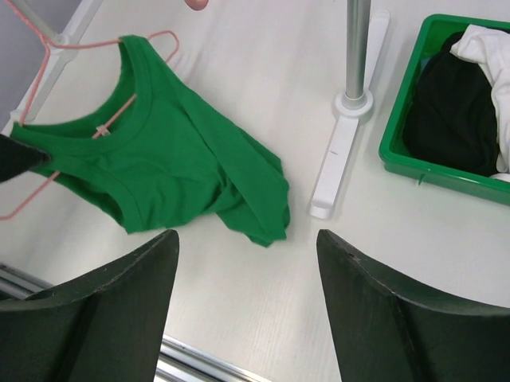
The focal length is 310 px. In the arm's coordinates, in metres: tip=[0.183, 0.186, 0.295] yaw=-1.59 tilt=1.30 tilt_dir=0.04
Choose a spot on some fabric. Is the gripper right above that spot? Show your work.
Fabric: at (172, 162)
Where the gripper would land: (296, 296)
Offset right in the image ≈ -0.165 m
Offset up in the image ≈ 0.184 m
Image right, in the arm's axes = (cos(yaw), sin(yaw)) = (cos(-1.59), sin(-1.59)) = (-0.019, -1.000)
Image up, in the arm's axes = (-sin(yaw), cos(yaw)) = (1.000, -0.019)
Move = offset right * image right + offset up * image up = -0.165 * (-0.019, -1.000) + 0.184 * (1.000, -0.019) = (0.187, 0.162) m
Target = tip + move = (0.183, 0.186) + (0.187, 0.162) = (0.370, 0.348) m
Length of the move = sqrt(0.187^2 + 0.162^2) = 0.247 m
Lined up (within 0.02 m)? 0.247 >= 0.02, so no
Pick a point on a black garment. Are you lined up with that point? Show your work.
Black garment: at (450, 129)
Where the gripper would land: (296, 296)
Offset right in the image ≈ 0.197 m
Offset up in the image ≈ 0.174 m
Image right, in the arm's axes = (cos(yaw), sin(yaw)) = (cos(-1.59), sin(-1.59)) = (-0.019, -1.000)
Image up, in the arm's axes = (-sin(yaw), cos(yaw)) = (1.000, -0.019)
Move = offset right * image right + offset up * image up = 0.197 * (-0.019, -1.000) + 0.174 * (1.000, -0.019) = (0.170, -0.200) m
Target = tip + move = (0.183, 0.186) + (0.170, -0.200) = (0.353, -0.014) m
Length of the move = sqrt(0.170^2 + (-0.200)^2) = 0.262 m
Lined up (within 0.02 m)? 0.262 >= 0.02, so no
